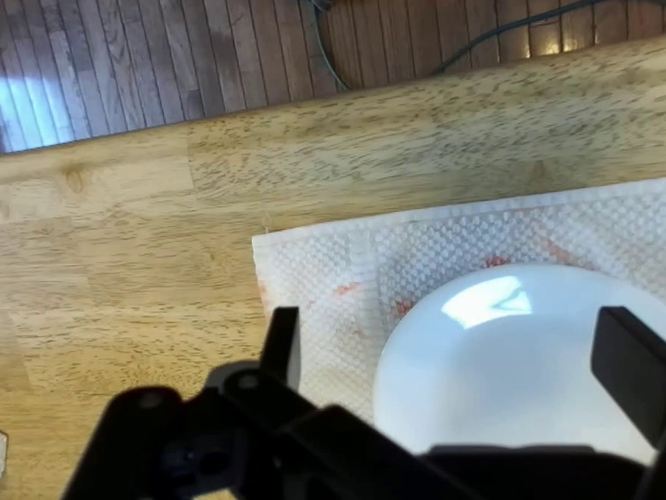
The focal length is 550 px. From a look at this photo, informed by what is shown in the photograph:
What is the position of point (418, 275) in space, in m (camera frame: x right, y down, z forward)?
(0.046, 0.014, 0.296)

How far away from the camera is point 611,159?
25.4 cm

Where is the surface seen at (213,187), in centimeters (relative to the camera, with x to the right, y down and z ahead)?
(-7.1, -3.7, 32.9)

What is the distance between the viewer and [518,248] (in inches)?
10.86

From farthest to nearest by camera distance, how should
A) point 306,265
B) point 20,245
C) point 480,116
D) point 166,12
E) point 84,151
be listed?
1. point 166,12
2. point 20,245
3. point 84,151
4. point 306,265
5. point 480,116

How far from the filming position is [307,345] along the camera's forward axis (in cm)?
33.0

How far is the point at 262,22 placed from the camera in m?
1.296

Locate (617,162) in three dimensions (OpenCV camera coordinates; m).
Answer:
(0.133, -0.041, 0.253)

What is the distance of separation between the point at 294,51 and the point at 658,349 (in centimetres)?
127.3

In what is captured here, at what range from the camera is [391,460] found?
8.5cm

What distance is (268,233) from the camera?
0.323 metres

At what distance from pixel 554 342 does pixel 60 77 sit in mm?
1607

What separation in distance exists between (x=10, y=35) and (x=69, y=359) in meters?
1.503

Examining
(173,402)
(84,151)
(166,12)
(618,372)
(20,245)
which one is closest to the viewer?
(173,402)

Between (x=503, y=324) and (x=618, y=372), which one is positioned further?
(x=503, y=324)

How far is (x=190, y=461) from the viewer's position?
112 millimetres

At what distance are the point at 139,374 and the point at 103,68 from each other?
51.87 inches

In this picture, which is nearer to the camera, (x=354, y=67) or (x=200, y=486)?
(x=200, y=486)

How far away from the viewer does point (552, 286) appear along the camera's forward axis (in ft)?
0.882

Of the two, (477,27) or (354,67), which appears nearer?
(477,27)

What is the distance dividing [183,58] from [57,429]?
45.40 inches

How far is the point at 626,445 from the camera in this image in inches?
10.82

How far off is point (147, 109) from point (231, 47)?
11.79 inches
